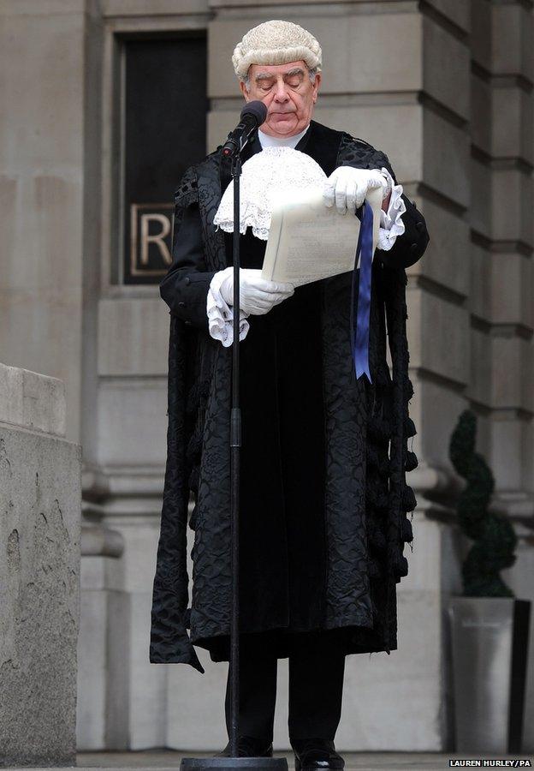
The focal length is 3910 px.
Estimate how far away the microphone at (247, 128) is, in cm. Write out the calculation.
Edge pixels: (259, 101), (229, 156)
Actual span across the line of sight: about 17.1 cm
Apparent span = sqrt((259 - 229)^2 + (156 - 101)^2) = 63 px
Distance from the camera = focal length * actual span / apparent span = 3910 * 17.1 / 63 = 1061.3 cm
